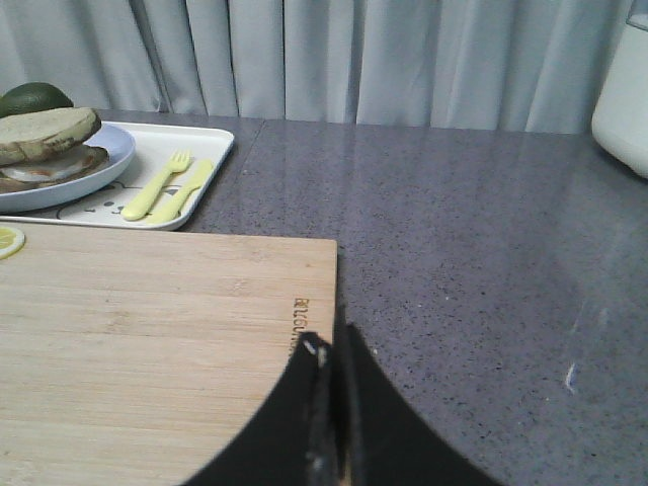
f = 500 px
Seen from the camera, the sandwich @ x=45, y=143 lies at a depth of 0.462 metres.
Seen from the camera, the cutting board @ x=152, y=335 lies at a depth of 0.321 metres.
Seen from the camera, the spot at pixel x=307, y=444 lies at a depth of 0.070 metres.
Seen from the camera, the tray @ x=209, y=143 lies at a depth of 0.651 metres.
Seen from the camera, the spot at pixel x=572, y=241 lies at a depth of 0.478 metres.
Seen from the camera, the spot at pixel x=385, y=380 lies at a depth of 0.089 metres.
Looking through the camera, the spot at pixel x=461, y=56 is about 0.686 metres away.
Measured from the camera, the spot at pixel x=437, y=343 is 0.348 metres away.
